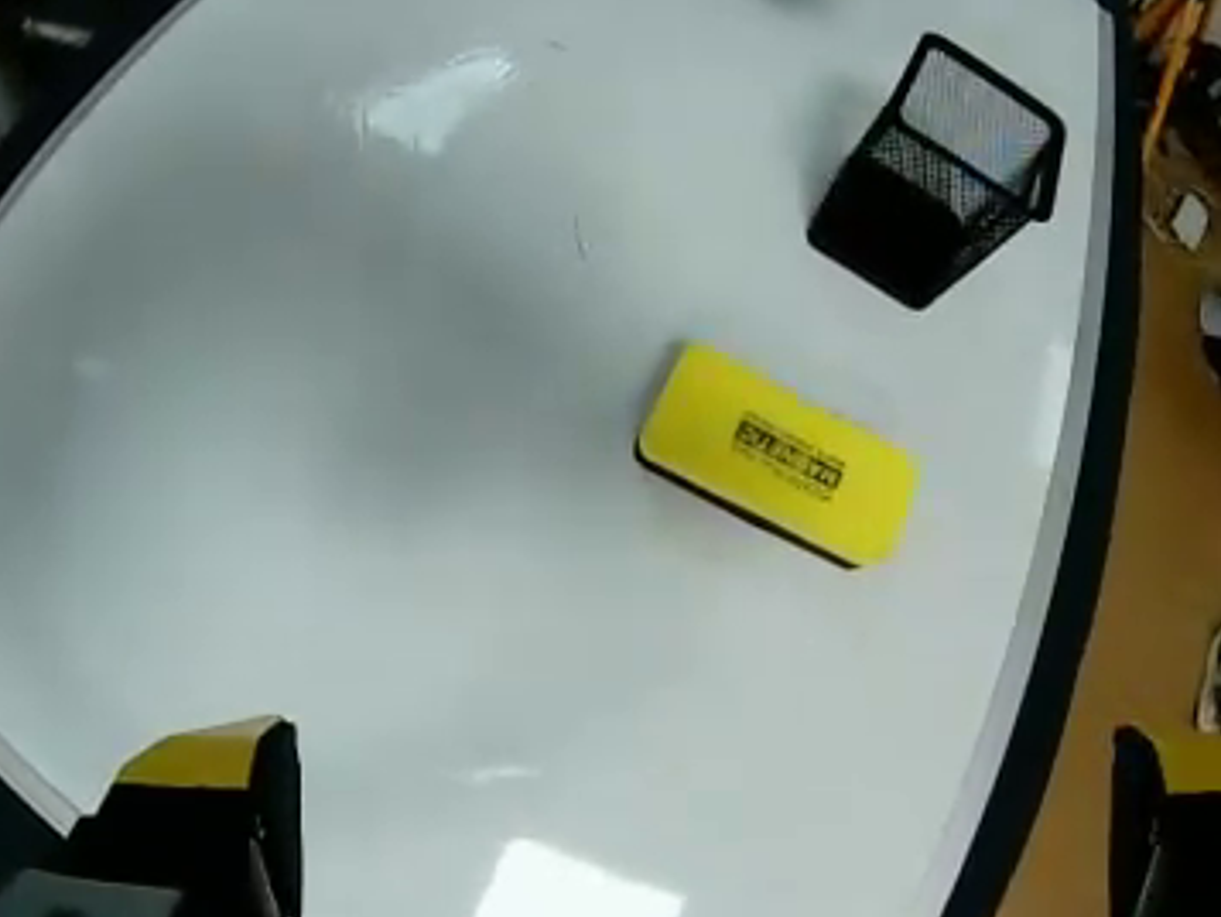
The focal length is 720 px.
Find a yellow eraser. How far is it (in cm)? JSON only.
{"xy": [730, 432], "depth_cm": 27.3}
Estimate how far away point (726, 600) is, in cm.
27.9
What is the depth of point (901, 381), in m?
0.331
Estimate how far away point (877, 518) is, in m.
0.277
